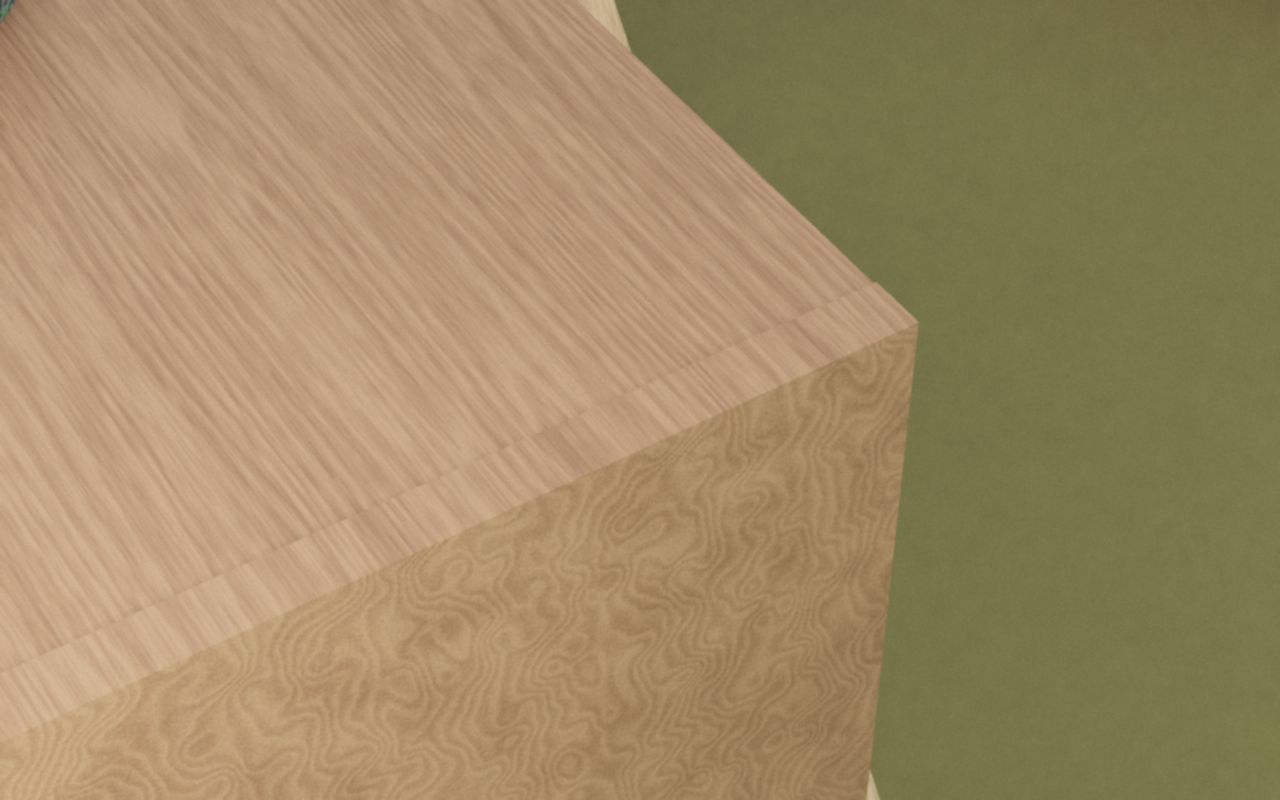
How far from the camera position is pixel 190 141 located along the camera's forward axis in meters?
0.701

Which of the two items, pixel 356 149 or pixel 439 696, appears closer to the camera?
pixel 439 696

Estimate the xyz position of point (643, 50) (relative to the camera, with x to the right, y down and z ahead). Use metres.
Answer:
(0.004, -0.394, 2.993)

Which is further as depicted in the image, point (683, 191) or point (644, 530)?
point (683, 191)

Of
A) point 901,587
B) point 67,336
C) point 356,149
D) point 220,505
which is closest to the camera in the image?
point 220,505

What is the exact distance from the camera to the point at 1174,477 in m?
2.525

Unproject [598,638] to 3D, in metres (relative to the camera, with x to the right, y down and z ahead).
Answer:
(-0.010, 0.059, 0.658)

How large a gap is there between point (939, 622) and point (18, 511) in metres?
1.844

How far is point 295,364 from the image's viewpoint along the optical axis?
0.641 meters

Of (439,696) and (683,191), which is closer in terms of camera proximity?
(439,696)

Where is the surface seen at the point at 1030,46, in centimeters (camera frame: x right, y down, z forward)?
(44.2, -40.0, 300.3)

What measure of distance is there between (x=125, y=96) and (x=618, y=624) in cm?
19.9

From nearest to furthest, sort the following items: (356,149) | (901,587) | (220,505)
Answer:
(220,505), (356,149), (901,587)

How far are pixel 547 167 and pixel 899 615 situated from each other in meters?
1.744

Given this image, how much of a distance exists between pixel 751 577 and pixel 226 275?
0.503 ft

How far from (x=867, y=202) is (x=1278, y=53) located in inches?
21.54

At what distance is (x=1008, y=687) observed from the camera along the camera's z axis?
7.681 feet

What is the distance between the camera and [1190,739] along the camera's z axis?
230.1cm

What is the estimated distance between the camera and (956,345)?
8.703 ft

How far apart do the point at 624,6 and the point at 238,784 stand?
2500mm

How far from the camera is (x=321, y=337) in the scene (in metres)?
0.647

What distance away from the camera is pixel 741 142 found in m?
2.878

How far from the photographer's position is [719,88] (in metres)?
2.945
